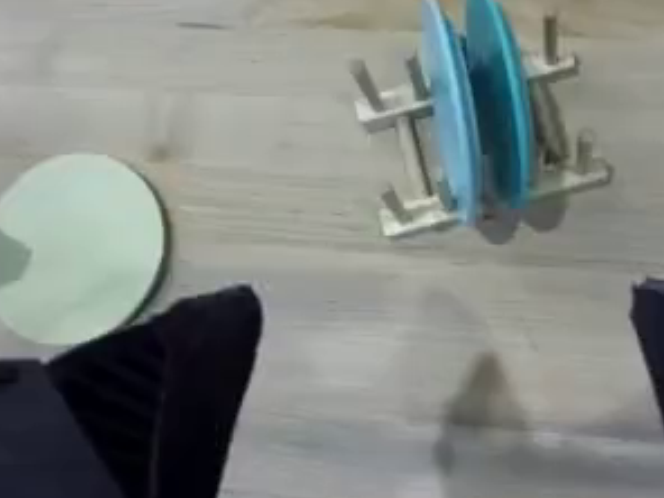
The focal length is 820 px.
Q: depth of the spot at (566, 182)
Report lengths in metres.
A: 0.431
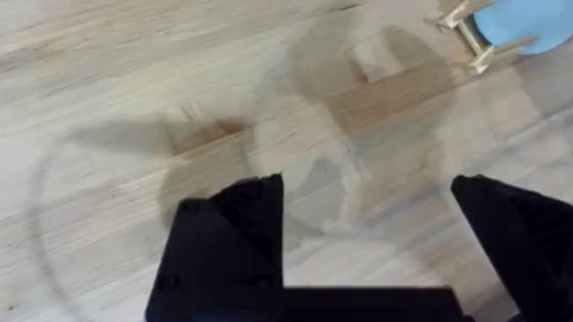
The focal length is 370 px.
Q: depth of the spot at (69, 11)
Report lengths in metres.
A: 0.346
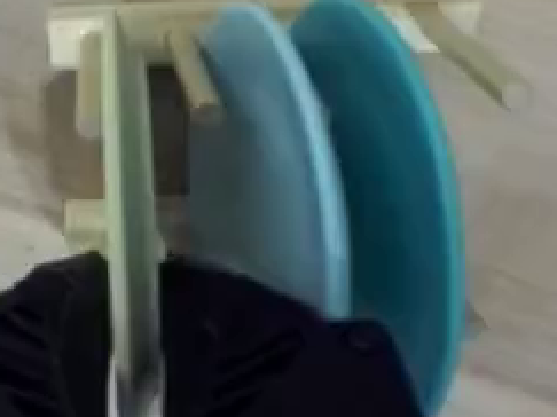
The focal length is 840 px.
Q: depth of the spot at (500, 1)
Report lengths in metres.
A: 0.273
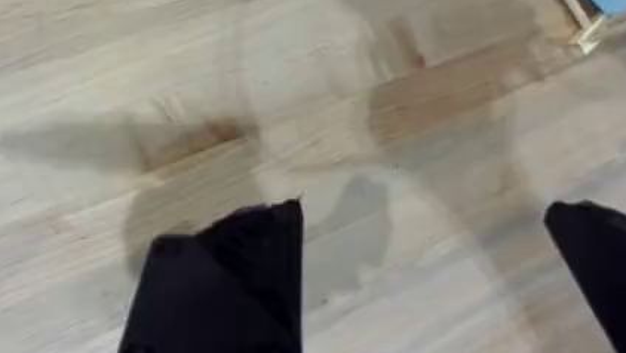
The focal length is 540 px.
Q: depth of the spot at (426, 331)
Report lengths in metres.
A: 0.438
